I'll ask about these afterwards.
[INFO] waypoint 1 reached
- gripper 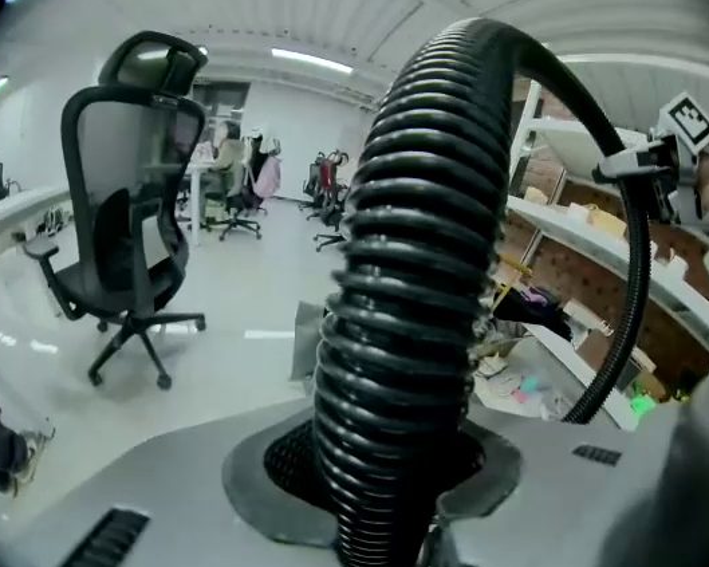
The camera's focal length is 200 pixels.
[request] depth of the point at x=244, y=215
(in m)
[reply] 3.01 m.
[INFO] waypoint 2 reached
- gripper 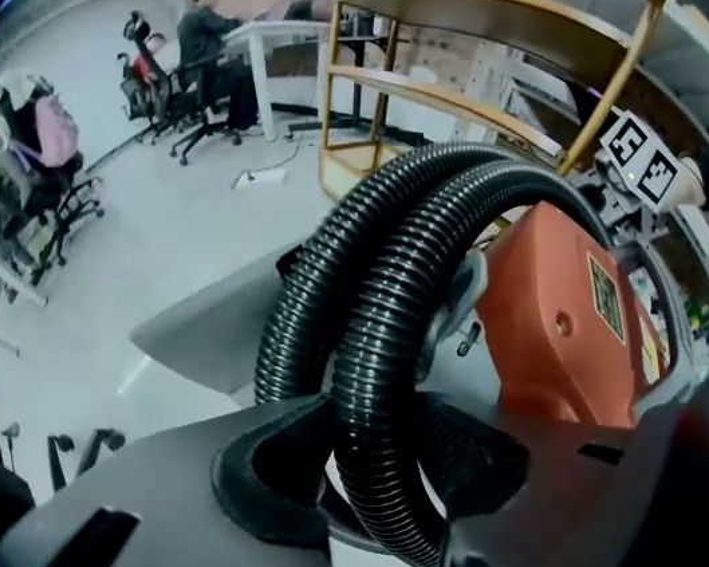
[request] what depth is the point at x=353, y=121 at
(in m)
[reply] 1.14 m.
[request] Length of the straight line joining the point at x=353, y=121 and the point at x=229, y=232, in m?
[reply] 1.06 m.
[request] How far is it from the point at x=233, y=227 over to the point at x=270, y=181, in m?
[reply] 0.32 m.
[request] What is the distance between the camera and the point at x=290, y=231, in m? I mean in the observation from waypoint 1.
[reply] 2.78 m.
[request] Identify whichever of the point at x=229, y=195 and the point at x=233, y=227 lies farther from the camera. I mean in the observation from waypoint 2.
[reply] The point at x=229, y=195.
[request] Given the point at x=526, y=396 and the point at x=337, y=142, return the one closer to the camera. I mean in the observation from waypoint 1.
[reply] The point at x=526, y=396.
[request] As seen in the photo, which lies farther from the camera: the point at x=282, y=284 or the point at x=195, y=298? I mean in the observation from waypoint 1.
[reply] The point at x=282, y=284.
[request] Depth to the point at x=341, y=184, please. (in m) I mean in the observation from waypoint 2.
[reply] 0.67 m.
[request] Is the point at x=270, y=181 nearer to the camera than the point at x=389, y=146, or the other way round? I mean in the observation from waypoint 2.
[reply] The point at x=389, y=146.
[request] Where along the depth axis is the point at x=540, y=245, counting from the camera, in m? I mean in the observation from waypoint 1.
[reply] 1.11 m.
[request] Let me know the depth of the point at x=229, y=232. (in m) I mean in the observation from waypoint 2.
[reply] 0.73 m.
